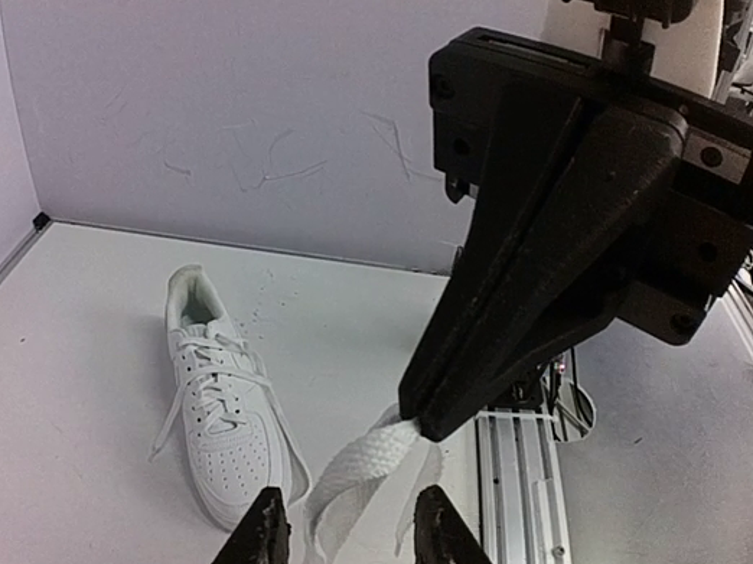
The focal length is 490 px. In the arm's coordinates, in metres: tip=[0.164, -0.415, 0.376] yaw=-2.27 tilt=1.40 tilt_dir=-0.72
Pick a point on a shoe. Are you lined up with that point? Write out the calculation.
Shoe: at (243, 449)
Spot straight below the gripper: (358, 501)
Error right in the picture ≈ -0.080 m
Error up in the picture ≈ 0.193 m
Picture right, in the arm's axes = (cos(yaw), sin(yaw)) = (cos(-2.27), sin(-2.27)) = (-0.644, -0.765)
Picture up, in the arm's axes = (-sin(yaw), cos(yaw)) = (0.765, -0.644)
Move = error right × picture right + error up × picture up = -0.080 × (-0.644, -0.765) + 0.193 × (0.765, -0.644) = (0.199, -0.063) m
New position = tip + move = (0.164, -0.415) + (0.199, -0.063) = (0.363, -0.478) m
Distance to move = √(0.199² + (-0.063)²) = 0.209 m
Lined up (within 0.02 m)? 0.209 ≥ 0.02, so no
